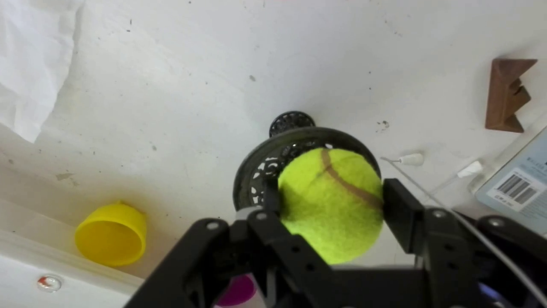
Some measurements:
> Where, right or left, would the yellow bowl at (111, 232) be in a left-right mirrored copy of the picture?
right
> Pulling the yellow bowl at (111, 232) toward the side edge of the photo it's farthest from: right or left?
right
